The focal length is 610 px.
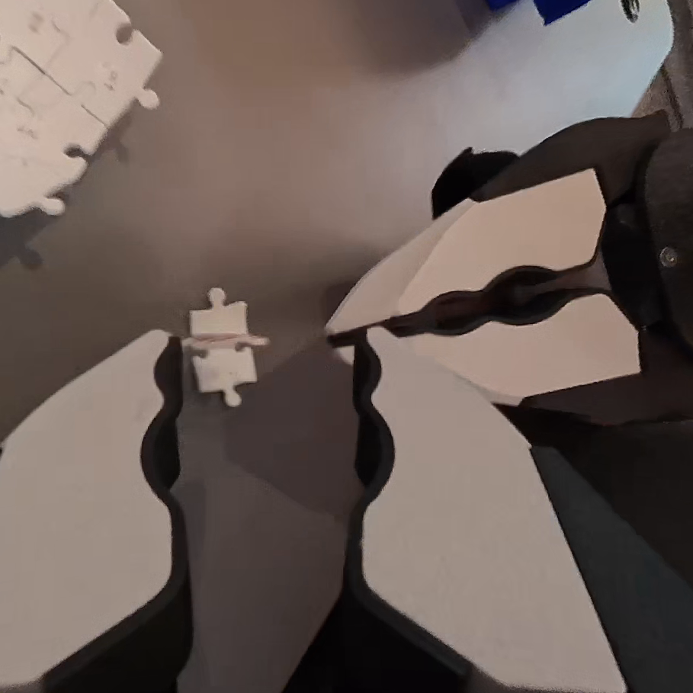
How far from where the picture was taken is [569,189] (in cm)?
19.1

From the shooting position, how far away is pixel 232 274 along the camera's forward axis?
0.748 ft

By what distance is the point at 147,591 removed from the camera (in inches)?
2.62

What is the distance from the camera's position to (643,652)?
6.7cm

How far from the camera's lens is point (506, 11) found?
0.39 m

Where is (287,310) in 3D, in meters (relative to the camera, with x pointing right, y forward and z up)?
(-0.026, 0.246, 0.014)

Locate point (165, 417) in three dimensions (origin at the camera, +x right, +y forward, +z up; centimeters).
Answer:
(-3.0, 9.5, -1.2)

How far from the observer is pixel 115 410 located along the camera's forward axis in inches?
3.75

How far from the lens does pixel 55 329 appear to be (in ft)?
0.59

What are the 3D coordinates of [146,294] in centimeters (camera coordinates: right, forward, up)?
(-6.9, 20.2, 1.7)

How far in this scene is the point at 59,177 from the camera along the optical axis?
0.17 meters

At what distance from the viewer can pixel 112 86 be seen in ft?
0.60
